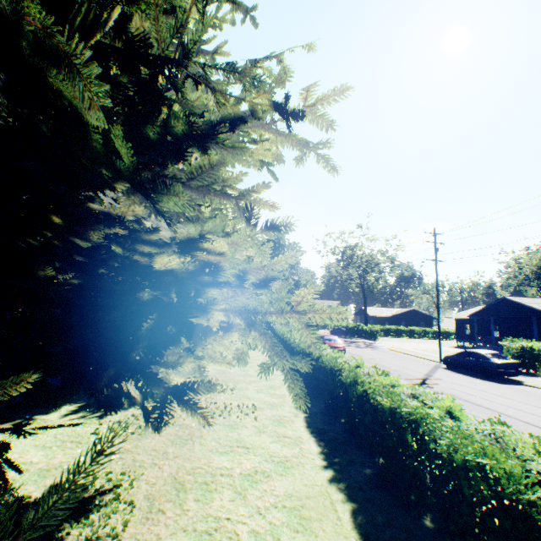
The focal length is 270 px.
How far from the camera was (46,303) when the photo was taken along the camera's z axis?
345 cm

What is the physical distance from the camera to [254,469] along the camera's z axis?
5773 mm

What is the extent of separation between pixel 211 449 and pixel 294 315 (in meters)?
5.02

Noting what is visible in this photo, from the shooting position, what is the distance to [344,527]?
432 cm

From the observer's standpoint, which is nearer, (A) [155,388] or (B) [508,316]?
(A) [155,388]

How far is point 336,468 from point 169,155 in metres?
6.89

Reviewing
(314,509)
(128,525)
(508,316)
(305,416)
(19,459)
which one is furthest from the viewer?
(508,316)

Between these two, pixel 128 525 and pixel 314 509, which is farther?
pixel 314 509

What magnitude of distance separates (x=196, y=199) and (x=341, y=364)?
785cm

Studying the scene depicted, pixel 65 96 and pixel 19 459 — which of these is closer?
pixel 65 96

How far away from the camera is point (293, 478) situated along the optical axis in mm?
5551

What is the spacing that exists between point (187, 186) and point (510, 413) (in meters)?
14.1

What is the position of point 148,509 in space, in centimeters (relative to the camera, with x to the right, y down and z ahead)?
(-202, 395, 447)

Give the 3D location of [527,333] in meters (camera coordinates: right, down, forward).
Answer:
(31.27, 7.68, 32.97)

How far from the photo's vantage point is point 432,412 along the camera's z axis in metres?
4.89

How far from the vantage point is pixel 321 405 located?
1026cm

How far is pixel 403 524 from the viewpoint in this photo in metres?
4.44

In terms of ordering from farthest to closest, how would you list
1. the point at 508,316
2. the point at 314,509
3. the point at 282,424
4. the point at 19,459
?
the point at 508,316
the point at 282,424
the point at 19,459
the point at 314,509

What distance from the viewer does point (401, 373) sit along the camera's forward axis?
692 inches

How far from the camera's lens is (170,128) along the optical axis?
2910mm

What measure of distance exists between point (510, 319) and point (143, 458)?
4492 cm

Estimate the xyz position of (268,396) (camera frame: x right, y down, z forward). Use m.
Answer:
(-0.09, 5.12, 10.95)

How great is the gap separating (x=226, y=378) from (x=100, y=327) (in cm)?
1119
